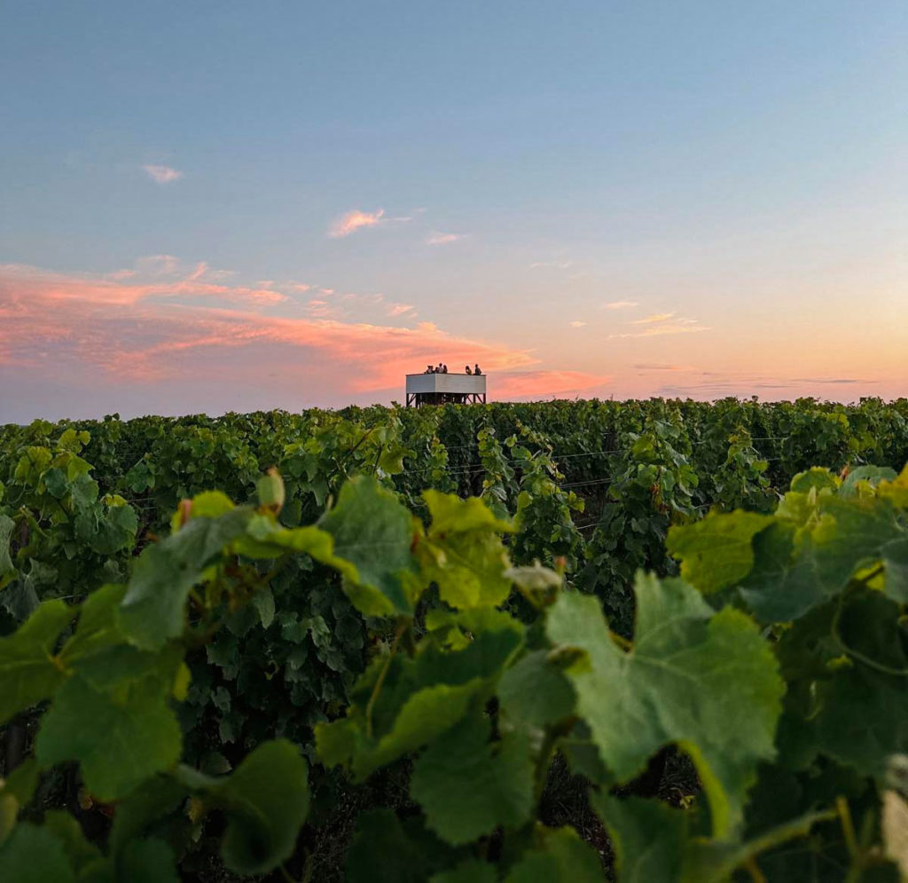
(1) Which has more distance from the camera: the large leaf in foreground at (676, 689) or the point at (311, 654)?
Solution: It would be the point at (311, 654).
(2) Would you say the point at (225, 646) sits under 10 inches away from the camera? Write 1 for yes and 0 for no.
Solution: 0
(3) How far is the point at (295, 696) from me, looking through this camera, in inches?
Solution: The point at (295, 696) sits about 28.5 inches away.
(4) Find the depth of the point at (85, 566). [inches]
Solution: Approximately 28.0 inches.
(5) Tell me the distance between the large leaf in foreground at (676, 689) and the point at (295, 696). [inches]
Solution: My estimate is 10.0 inches.
